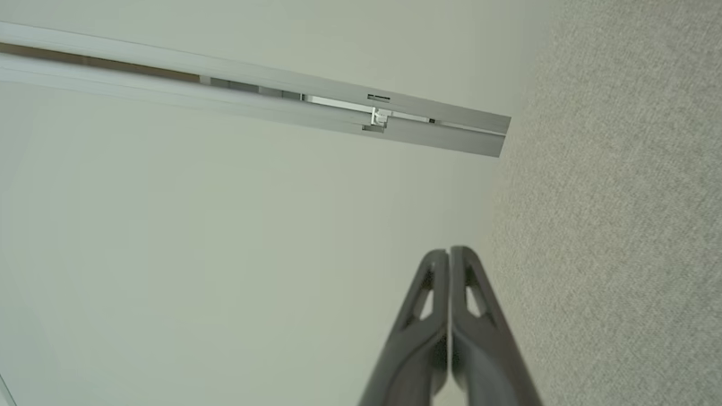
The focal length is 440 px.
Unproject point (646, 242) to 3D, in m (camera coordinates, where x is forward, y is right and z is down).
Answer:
(0.180, 0.128, 0.017)

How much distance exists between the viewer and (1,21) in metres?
0.700

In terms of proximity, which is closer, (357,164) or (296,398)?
(357,164)

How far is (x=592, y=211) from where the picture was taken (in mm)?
225

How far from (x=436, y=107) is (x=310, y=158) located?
0.227 m

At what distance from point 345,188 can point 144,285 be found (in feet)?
1.448

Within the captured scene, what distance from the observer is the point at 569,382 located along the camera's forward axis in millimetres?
223

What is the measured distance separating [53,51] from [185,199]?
276mm

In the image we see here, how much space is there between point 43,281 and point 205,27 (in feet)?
1.911

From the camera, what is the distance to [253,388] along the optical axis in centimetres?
107.2

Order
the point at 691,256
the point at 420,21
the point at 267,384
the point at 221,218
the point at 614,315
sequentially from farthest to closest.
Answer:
the point at 267,384, the point at 221,218, the point at 420,21, the point at 614,315, the point at 691,256

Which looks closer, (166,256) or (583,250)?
(583,250)

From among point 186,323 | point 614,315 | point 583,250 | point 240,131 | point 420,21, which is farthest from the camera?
point 186,323

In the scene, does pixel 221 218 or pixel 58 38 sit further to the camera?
pixel 221 218

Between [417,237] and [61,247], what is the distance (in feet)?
2.092

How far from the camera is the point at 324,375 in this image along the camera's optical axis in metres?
1.051

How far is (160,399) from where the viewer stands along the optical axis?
42.44 inches

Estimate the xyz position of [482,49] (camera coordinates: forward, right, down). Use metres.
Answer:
(0.662, 0.185, -0.234)

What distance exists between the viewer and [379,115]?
0.727 m

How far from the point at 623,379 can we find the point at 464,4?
1.913ft

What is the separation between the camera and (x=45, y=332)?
3.164 feet

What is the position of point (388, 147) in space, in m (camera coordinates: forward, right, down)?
(0.754, 0.047, -0.094)

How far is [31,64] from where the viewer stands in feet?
2.305
